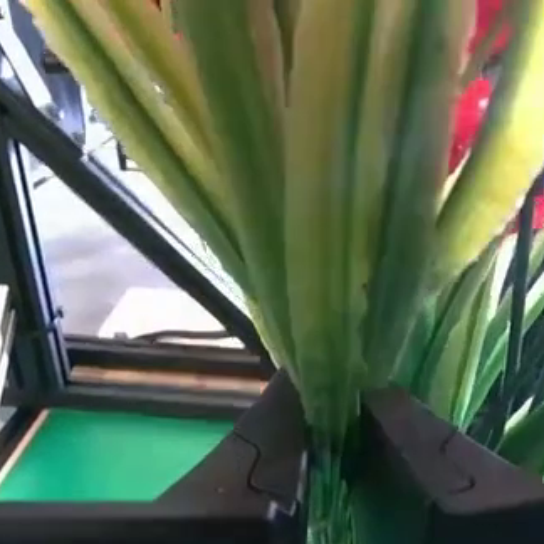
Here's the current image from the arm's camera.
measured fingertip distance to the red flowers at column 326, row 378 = 2.2 centimeters.
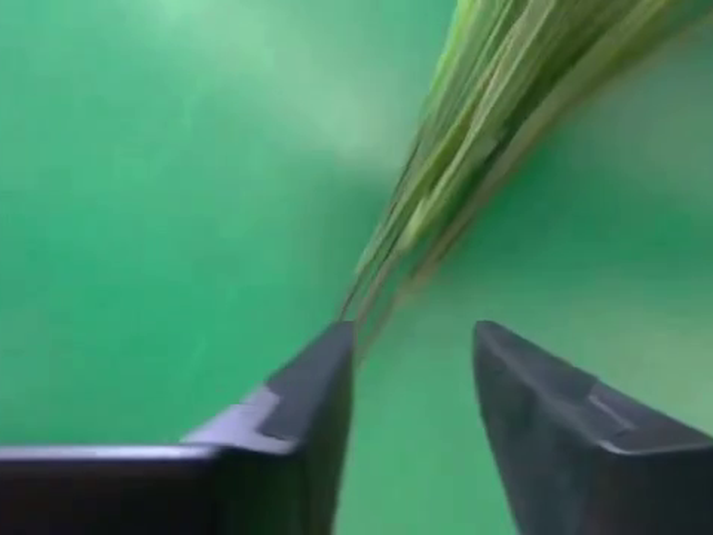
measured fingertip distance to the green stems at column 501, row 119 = 6.9 centimeters.
